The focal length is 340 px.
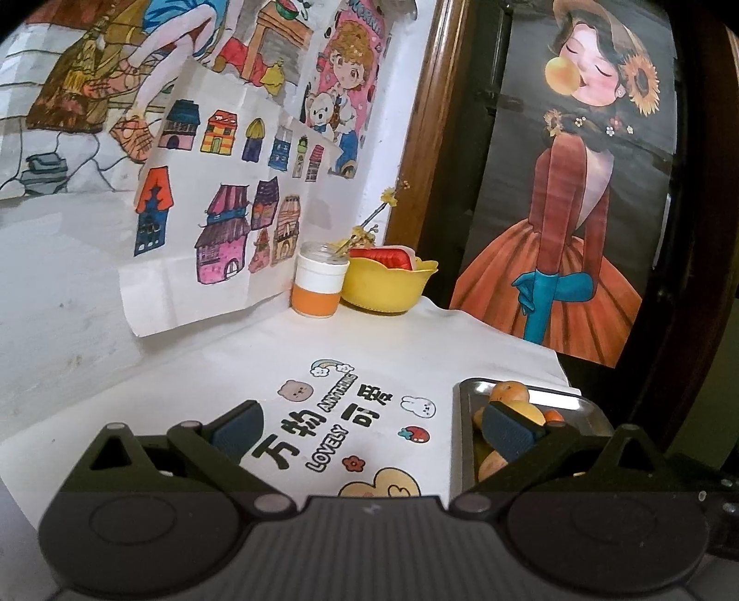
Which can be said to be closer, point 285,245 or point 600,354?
point 285,245

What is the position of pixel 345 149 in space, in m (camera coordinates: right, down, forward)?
(-0.049, -0.312, 0.570)

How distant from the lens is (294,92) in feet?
1.223

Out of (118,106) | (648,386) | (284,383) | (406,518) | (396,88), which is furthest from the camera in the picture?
(648,386)

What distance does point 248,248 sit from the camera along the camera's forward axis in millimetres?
388

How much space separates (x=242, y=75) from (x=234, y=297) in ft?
0.855

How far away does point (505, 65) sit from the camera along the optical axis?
0.731m

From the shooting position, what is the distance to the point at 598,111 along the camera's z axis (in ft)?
2.293

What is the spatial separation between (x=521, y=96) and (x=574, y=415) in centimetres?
86.0

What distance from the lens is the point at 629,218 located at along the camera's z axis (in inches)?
30.11

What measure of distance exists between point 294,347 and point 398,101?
59.9 centimetres

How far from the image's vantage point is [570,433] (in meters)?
0.087

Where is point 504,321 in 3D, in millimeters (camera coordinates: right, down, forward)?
(385, 1, 951)

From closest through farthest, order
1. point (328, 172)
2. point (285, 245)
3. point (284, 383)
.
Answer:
point (284, 383)
point (285, 245)
point (328, 172)

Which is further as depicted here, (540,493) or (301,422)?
(301,422)

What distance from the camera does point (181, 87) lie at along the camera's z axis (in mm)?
215

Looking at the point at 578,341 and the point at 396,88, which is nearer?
the point at 396,88

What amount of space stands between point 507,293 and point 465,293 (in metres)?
0.122

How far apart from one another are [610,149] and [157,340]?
112.6 cm

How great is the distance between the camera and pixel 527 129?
77.8 cm

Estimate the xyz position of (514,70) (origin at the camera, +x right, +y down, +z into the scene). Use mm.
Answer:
(408, -721, 730)

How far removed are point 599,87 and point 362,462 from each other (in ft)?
3.732

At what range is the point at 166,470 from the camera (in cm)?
7.9
